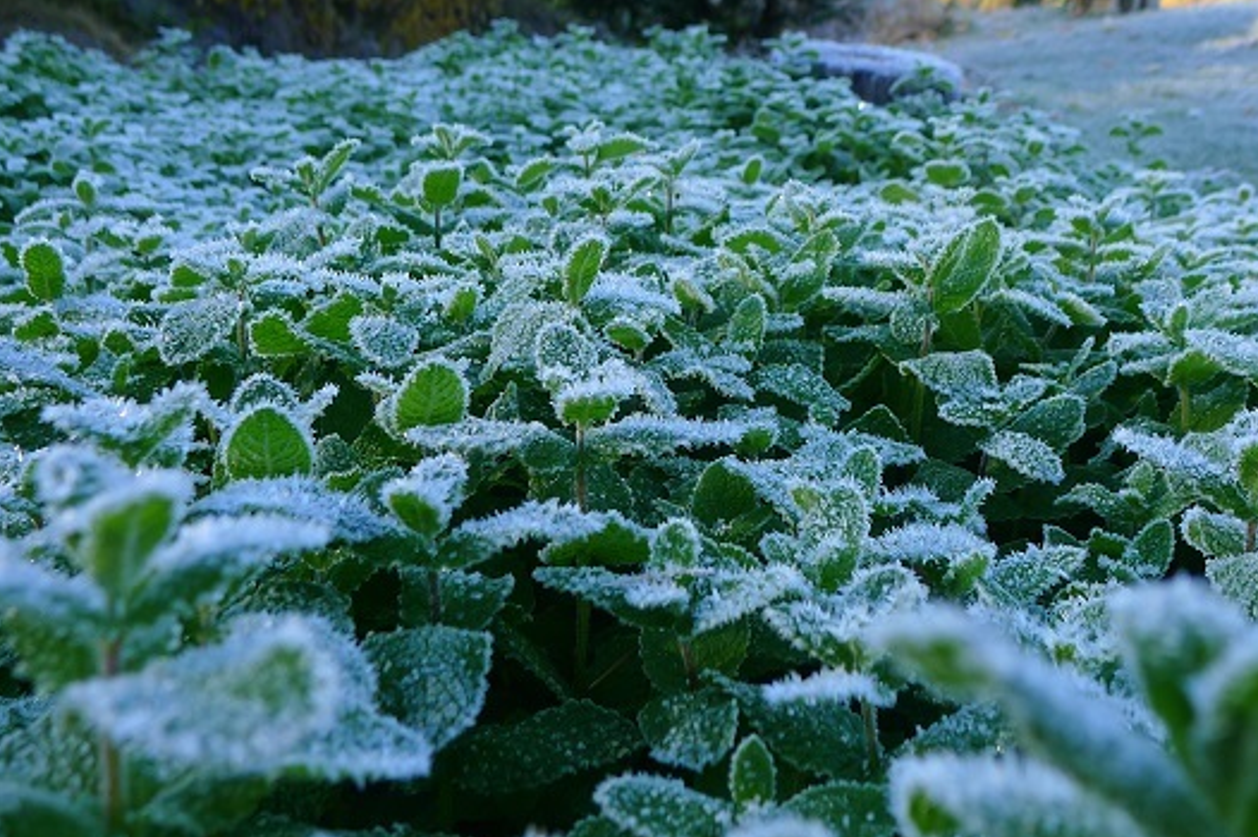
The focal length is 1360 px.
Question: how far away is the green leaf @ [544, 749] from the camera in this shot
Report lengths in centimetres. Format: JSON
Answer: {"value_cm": 29}

